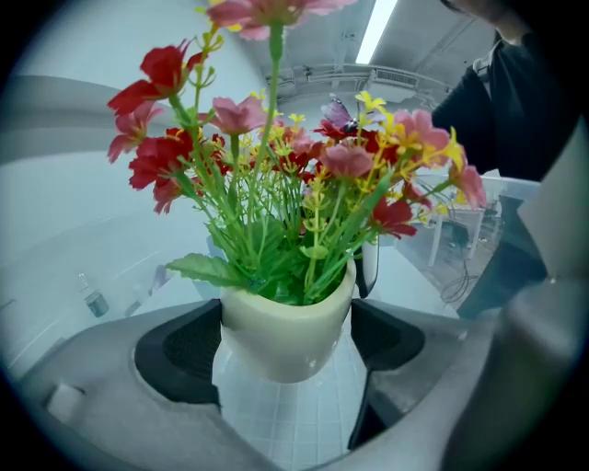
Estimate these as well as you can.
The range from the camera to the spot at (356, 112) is 218.5 cm.
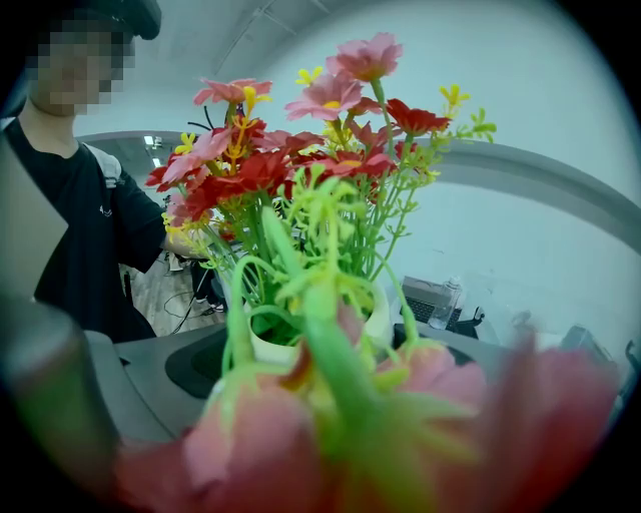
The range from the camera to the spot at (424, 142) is 51.0 cm.
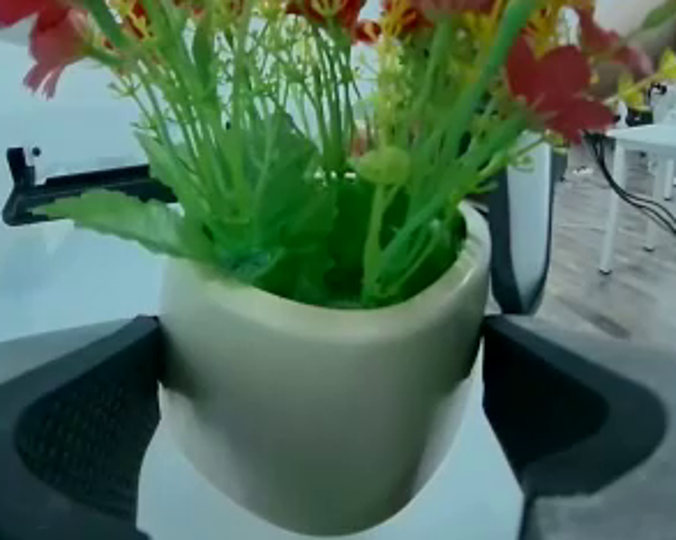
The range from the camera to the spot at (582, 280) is 170.1 cm.
